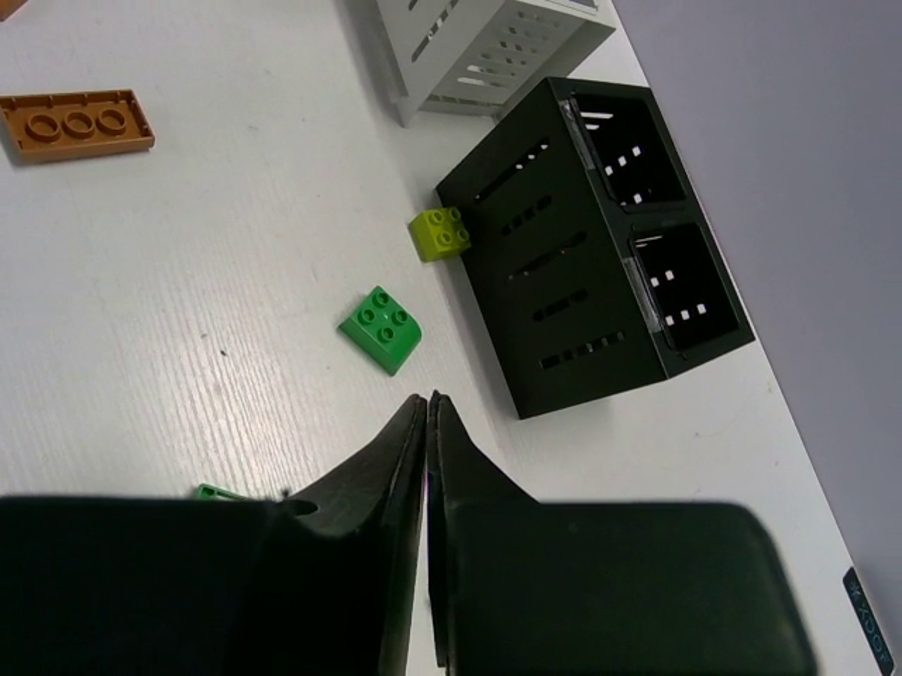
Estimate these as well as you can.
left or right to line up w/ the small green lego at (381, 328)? Left
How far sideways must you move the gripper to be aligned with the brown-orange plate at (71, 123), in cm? 19.7 cm to the left
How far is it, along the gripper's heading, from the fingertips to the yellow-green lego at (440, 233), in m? 0.222 m
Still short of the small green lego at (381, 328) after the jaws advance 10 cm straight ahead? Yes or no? Yes
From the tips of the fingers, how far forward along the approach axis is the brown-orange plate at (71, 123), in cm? 19.2 cm
